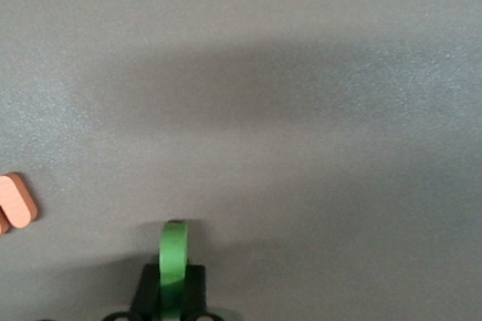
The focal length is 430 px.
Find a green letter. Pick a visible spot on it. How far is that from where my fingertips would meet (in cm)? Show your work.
Where the fingertips would meet: at (173, 303), depth ≈ 16.4 cm
Green letter: at (173, 252), depth ≈ 14.7 cm
Forward = object depth - fingertip depth = 14.7 - 16.4 = -1.7 cm
Right of the fingertips ≈ 0.1 cm
Down from the fingertips ≈ -2.4 cm
Distance = √(forward² + right² + down²) = √((-1.7)² + 0.1² + (-2.4)²) = 2.9 cm
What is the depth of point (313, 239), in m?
0.166
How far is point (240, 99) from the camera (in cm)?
16.0
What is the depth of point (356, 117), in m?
0.162
